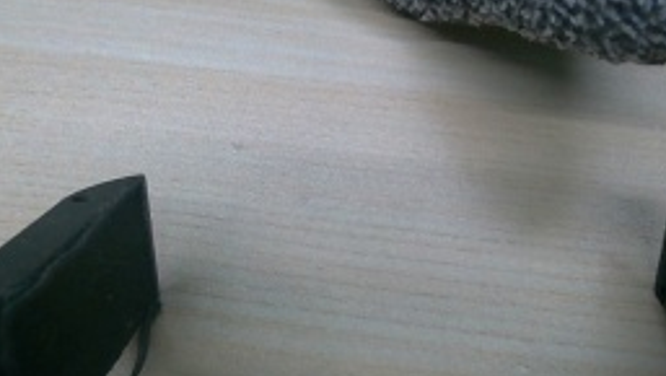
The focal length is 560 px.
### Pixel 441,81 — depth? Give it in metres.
0.121

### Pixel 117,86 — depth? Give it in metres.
0.122

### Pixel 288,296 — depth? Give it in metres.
0.102

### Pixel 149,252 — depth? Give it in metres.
0.079

